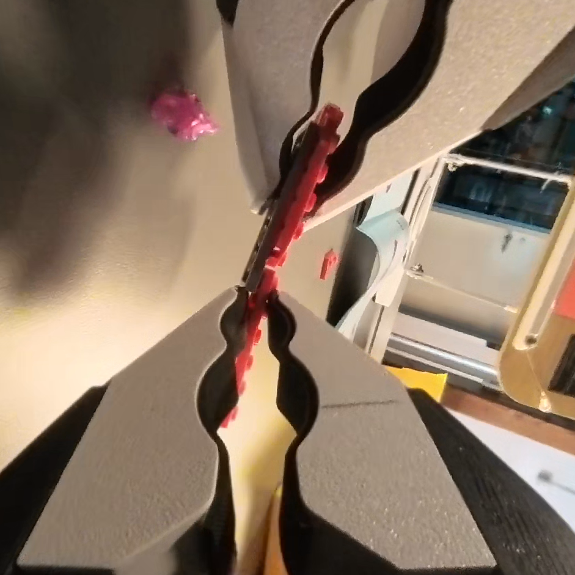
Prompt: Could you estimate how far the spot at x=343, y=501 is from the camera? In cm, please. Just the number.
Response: 7.1

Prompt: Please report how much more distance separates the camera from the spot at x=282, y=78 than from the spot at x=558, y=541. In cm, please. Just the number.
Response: 4.9

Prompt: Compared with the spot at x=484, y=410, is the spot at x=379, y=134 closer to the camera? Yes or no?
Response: yes

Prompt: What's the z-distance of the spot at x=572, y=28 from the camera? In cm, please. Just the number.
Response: 10.3

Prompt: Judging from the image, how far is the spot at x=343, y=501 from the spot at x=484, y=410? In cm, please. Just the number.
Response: 324.0

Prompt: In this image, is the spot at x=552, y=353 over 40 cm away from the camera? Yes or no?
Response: yes

